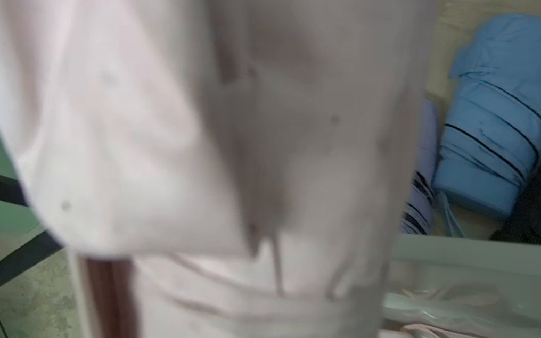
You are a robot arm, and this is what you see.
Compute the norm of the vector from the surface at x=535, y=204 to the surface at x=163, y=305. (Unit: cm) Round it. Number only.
30

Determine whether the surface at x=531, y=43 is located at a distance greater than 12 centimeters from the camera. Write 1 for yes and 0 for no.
1

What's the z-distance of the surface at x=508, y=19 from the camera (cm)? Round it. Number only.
32

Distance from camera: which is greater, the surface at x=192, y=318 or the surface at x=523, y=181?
surface at x=523, y=181

